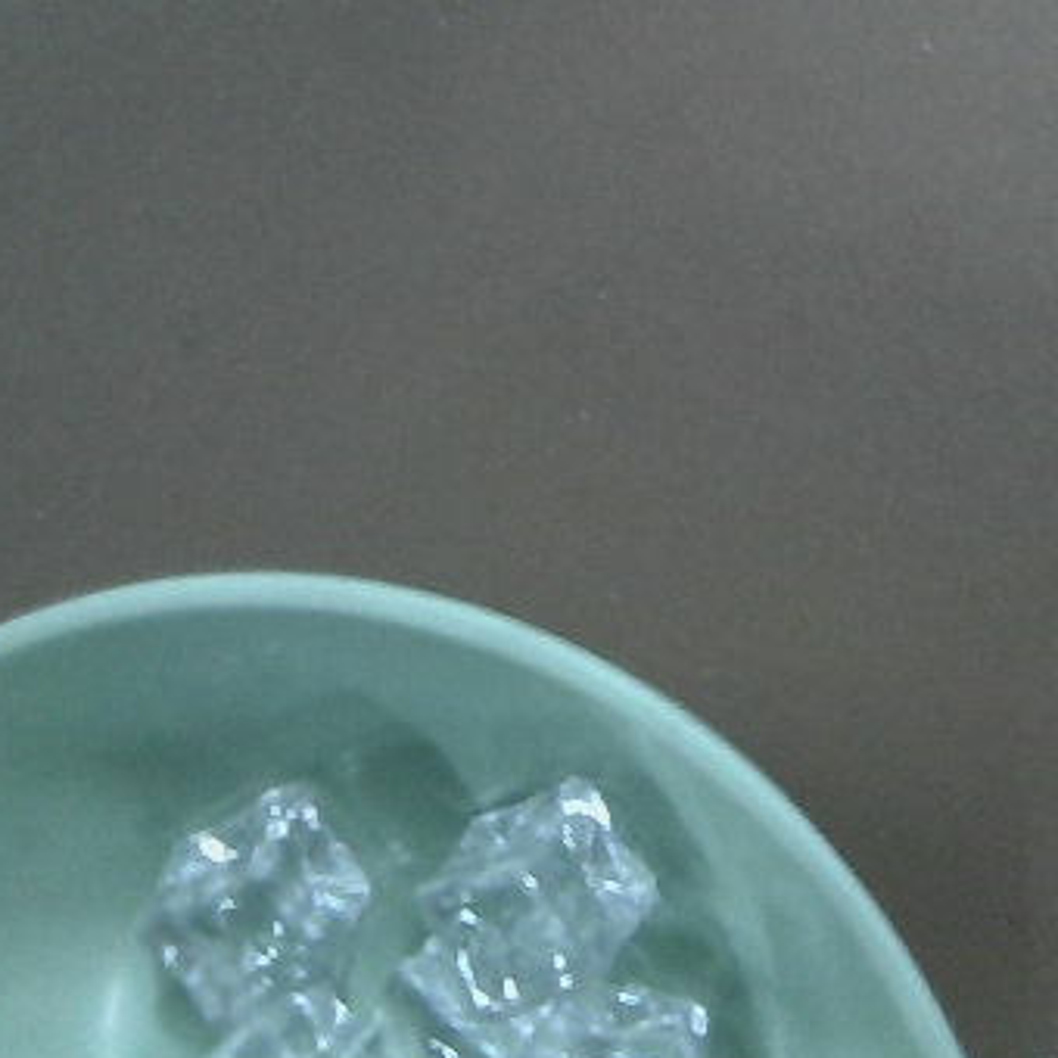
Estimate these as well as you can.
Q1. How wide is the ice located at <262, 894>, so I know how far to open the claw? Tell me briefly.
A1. Something like 2.6 cm.

